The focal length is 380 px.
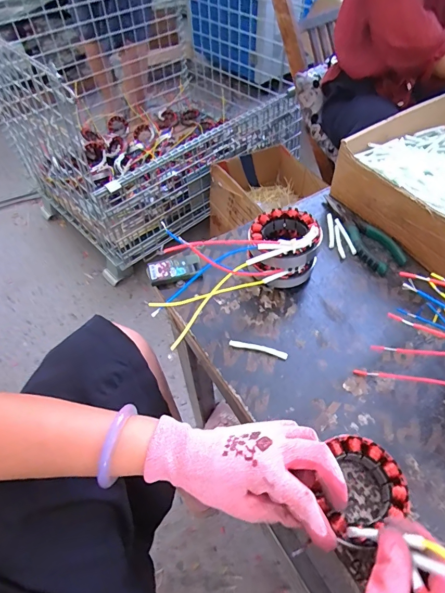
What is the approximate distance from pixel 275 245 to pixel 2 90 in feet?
3.84

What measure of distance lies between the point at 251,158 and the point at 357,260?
70.2cm

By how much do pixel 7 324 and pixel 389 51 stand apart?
1.19 meters

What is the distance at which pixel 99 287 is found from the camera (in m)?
1.21

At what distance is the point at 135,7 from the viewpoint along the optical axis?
1.25 meters

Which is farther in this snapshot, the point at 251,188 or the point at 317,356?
the point at 251,188

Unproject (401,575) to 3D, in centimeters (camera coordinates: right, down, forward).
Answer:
(11.7, 18.2, 23.8)

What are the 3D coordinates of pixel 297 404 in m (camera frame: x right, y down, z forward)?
(0.079, 0.113, 0.386)

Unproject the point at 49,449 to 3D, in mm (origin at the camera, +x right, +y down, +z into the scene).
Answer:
(-139, 123, 305)

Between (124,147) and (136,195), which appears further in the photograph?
(124,147)

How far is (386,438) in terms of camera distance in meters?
0.36

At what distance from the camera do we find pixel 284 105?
3.877 ft

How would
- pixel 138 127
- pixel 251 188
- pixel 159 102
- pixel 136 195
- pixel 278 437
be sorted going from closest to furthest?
pixel 278 437, pixel 136 195, pixel 251 188, pixel 138 127, pixel 159 102

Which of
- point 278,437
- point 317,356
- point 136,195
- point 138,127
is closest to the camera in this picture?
point 278,437

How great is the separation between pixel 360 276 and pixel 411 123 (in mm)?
279

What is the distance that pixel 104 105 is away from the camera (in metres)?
1.47

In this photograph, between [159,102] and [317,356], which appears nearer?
[317,356]

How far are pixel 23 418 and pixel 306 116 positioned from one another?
3.333 feet

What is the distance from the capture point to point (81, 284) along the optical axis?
1.25 metres

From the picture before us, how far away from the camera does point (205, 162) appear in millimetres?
1106

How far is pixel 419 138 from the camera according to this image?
0.60 m

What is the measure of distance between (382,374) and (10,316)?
3.623 ft

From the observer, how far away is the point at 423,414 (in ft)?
1.25
